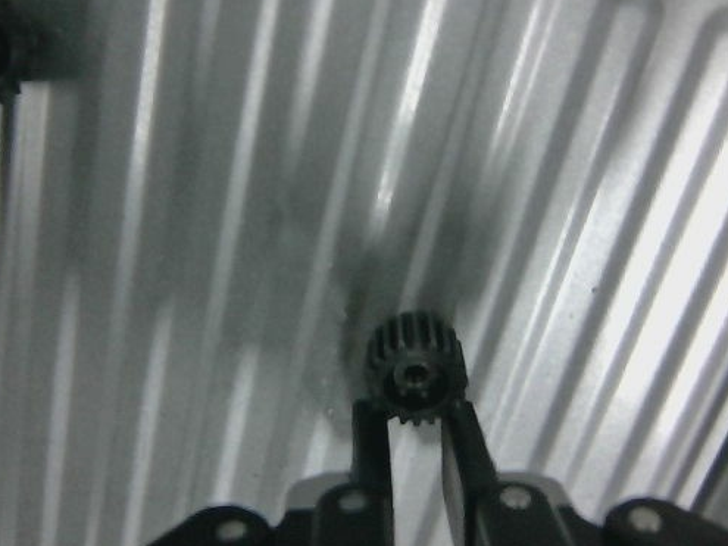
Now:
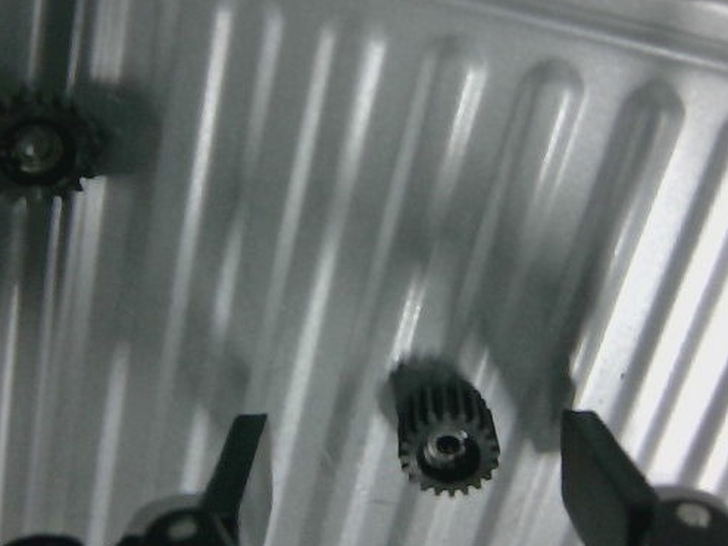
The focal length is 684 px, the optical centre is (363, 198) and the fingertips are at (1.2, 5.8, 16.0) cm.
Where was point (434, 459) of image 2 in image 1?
[401, 387]
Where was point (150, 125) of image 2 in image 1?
[93, 25]
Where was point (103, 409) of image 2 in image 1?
[57, 330]
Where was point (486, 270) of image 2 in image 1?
[455, 178]
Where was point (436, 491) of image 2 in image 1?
[402, 420]
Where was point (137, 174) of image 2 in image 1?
[81, 78]
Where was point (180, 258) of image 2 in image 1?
[131, 170]
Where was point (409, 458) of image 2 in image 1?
[376, 384]
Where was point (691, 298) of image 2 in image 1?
[667, 207]
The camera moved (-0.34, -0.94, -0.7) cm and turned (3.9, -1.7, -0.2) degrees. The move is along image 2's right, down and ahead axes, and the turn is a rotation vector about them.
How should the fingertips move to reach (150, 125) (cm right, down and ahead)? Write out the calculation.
In image 1: (93, 25)
Lens distortion: small
With the camera's turn undone = (93, 25) rotated by (-3.9, 1.7, 0.2) degrees = (120, 75)
Disparity in y = 75 - 125 = -50 px
Pixels from centre = 75 - 198 = -123 px
Depth = (focal length · move down - pixels from centre · move ahead) / disparity = (684 · (-0.94) - (-123) · (-0.7)) / (-50) = (-642.96 - 86.1) / (-50) = -729.06 / (-50) = 14.6 cm
Right of the camera = (x - centre x) · depth / focal length = (150 - 363) · 14.6 / 684 = -4.5 cm
Down from the camera = (y - centre y) · depth / focal length = (125 - 198) · 14.6 / 684 = -1.6 cm
Offset = (right, down, depth) - fingertips = (-4.5, -1.6, 14.6) - (1.2, 5.8, 16.0) = (-5.7, -7.4, -1.4) cm
If I closed now, would that point be between the fingertips? no
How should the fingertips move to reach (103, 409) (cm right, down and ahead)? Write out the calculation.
In image 1: (57, 330)
Lens distortion: small
With the camera's turn undone = (57, 330) rotated by (-3.9, 1.7, 0.2) degrees = (76, 376)
Disparity in y = 376 - 409 = -33 px
Pixels from centre = 376 - 198 = 178 px
Depth = (focal length · move down - pixels from centre · move ahead) / disparity = (684 · (-0.94) - 178 · (-0.7)) / (-33) = (-642.96 - (-124.6)) / (-33) = -518.36 / (-33) = 15.7 cm
Right of the camera = (x - centre x) · depth / focal length = (103 - 363) · 15.7 / 684 = -6.0 cm
Down from the camera = (y - centre y) · depth / focal length = (409 - 198) · 15.7 / 684 = 4.8 cm
Offset = (right, down, depth) - fingertips = (-6.0, 4.8, 15.7) - (1.2, 5.8, 16.0) = (-7.2, -1.0, -0.3) cm
If I closed now, would that point be between the fingertips? no
